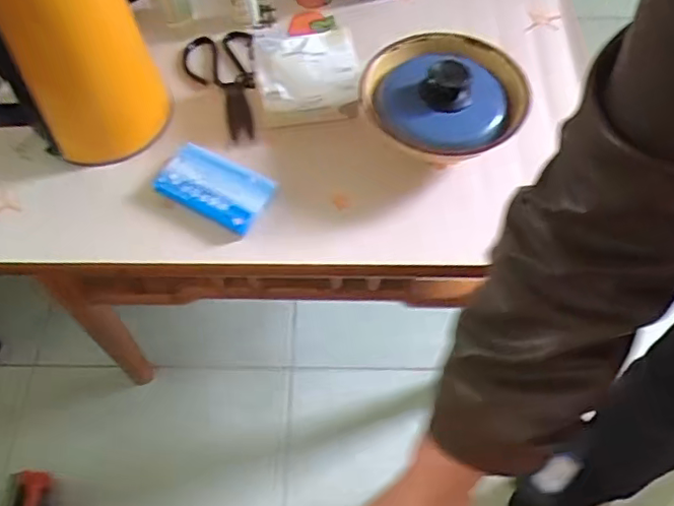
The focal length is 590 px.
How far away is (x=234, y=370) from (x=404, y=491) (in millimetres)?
780

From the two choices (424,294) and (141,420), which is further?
(141,420)

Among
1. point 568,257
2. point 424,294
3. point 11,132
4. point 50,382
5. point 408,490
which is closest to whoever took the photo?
point 568,257

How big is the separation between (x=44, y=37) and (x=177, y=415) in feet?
2.569

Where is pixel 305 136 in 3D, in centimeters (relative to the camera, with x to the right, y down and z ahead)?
(-4.2, -15.1, 76.8)

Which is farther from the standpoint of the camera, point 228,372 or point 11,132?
point 228,372

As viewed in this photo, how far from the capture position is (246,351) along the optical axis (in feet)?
3.875

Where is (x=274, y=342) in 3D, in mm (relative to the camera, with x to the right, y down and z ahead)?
(-124, 179, 1178)

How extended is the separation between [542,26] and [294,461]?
833 millimetres

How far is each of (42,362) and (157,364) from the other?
30.5cm

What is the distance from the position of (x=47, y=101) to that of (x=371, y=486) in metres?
0.840

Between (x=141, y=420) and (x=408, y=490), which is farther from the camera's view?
(x=141, y=420)

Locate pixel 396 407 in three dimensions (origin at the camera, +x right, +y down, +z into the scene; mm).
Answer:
(114, 296, 1132)

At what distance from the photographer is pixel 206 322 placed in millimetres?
1158

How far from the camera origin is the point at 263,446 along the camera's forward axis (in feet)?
3.909

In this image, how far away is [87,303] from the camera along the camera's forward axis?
2.840 feet

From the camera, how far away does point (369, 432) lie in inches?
43.54

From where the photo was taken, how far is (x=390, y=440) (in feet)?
3.619

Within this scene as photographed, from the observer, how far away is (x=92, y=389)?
1.217 m

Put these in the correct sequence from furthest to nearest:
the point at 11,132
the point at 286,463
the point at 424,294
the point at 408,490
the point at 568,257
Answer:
the point at 286,463
the point at 424,294
the point at 11,132
the point at 408,490
the point at 568,257

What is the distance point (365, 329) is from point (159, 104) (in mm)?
604

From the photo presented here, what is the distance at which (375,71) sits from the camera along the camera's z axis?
705mm

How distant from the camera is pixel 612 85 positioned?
0.288 metres
